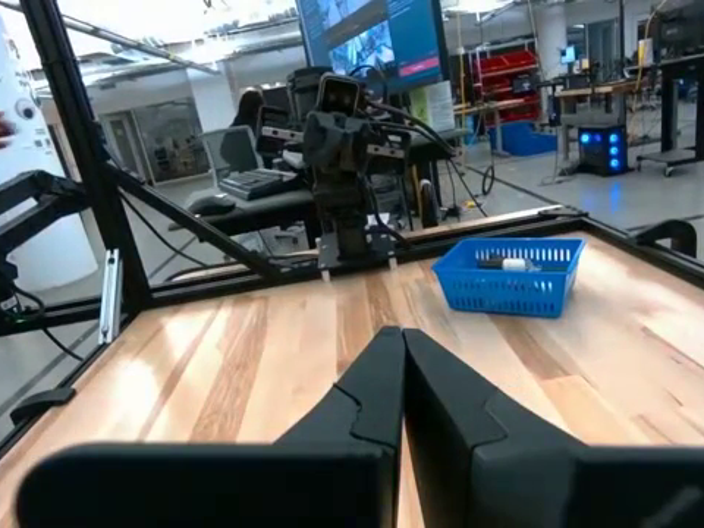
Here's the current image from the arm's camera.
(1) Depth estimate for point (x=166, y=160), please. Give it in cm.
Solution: 490.9 cm.
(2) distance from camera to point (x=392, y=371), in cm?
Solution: 8.0 cm.
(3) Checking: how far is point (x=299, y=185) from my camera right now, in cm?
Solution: 123.7 cm.
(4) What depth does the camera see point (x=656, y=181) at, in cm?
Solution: 411.2 cm.
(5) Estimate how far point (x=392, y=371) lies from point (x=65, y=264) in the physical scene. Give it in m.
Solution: 4.673 m.
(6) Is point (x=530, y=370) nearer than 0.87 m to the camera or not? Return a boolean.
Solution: True
